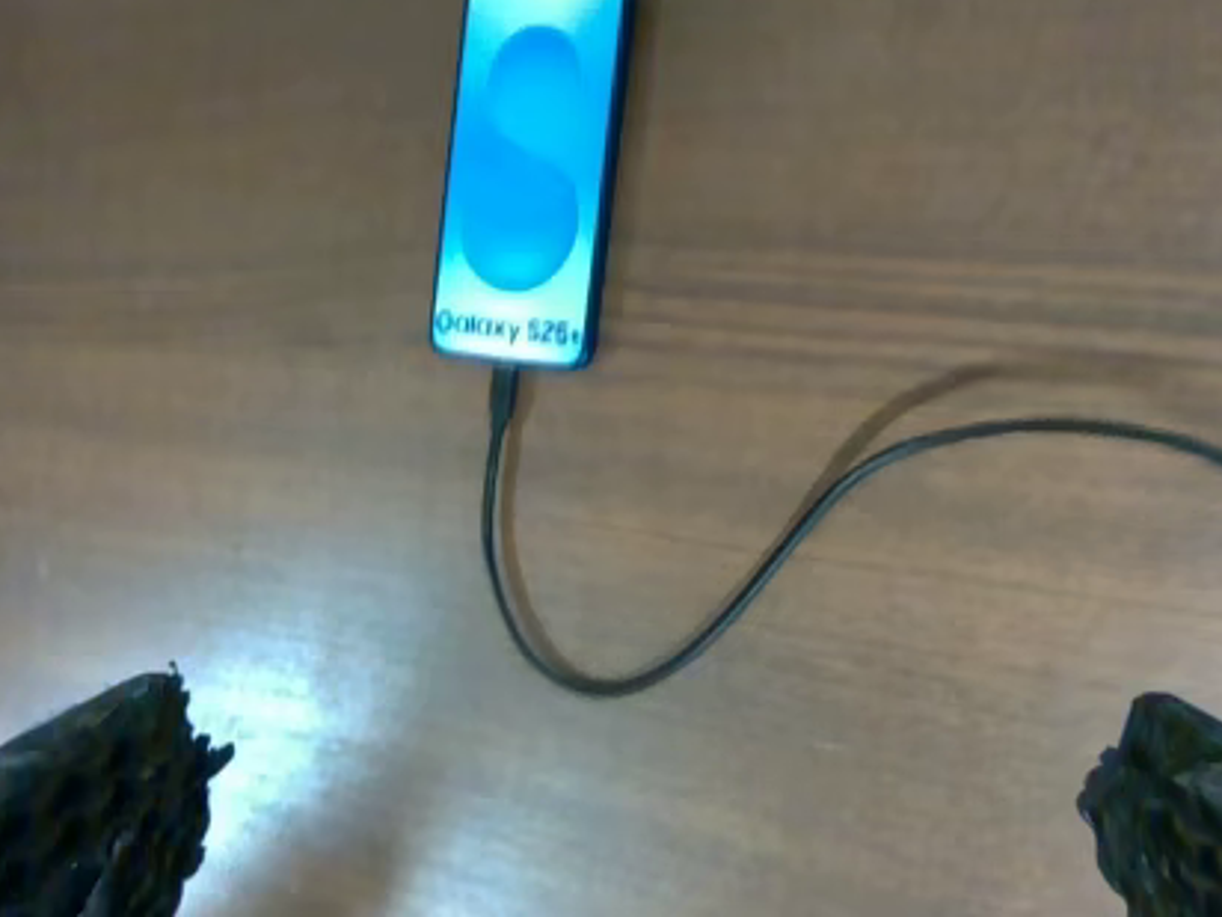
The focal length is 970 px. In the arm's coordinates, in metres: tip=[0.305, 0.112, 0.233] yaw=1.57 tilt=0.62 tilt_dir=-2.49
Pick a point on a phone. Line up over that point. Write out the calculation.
Phone: pixel (547, 1)
Where the gripper would land: (959, 520)
Error right in the picture: about -0.150 m
Error up in the picture: about 0.195 m
Picture right, in the arm's axes = (cos(yaw), sin(yaw)) = (cos(1.57), sin(1.57)) = (0.001, 1.000)
Picture up, in the arm's axes = (-sin(yaw), cos(yaw)) = (-1.000, 0.001)
Move = error right * picture right + error up * picture up = -0.150 * (0.001, 1.000) + 0.195 * (-1.000, 0.001) = (-0.195, -0.150) m
Goal = tip + move = (0.305, 0.112) + (-0.195, -0.150) = (0.110, -0.038) m
Length of the move = sqrt((-0.195)^2 + (-0.150)^2) = 0.246 m
Already lined up (within 0.02 m)? 0.246 >= 0.02, so no
